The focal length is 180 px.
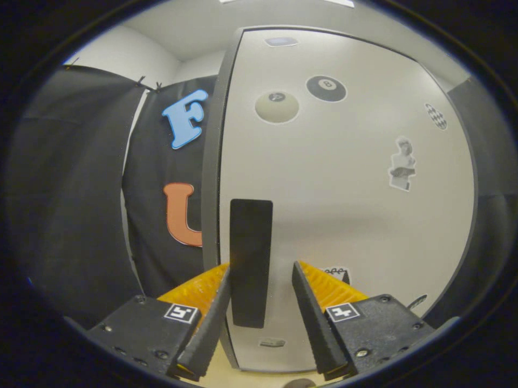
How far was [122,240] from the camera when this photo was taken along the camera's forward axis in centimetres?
72.6

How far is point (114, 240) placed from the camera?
66.9 cm

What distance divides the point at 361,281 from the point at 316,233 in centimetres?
8.5

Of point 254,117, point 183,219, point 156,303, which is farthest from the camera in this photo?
point 183,219

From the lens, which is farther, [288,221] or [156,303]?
[288,221]

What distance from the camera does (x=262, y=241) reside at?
0.125 metres

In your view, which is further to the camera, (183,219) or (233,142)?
(183,219)

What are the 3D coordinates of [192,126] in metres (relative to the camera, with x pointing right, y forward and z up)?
(-0.319, 0.749, 0.372)

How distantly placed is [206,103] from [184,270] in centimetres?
93.7

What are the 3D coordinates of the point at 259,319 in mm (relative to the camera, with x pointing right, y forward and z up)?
(0, 122, -131)

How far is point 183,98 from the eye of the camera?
0.771 metres

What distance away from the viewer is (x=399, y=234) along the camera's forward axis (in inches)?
5.35

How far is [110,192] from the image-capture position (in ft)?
2.255

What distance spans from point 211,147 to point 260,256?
4.86 inches

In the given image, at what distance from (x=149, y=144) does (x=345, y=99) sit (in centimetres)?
96.2

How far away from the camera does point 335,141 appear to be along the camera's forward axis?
16.1 cm

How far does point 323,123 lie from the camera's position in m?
0.163
